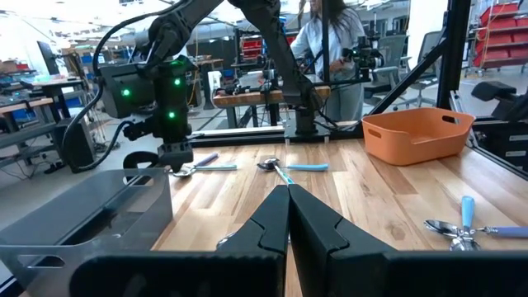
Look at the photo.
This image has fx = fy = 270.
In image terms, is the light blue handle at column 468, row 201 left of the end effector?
no
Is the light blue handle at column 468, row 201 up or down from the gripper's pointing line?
Move down.
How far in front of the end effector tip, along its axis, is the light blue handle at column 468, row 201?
9.6 inches in the pointing direction.
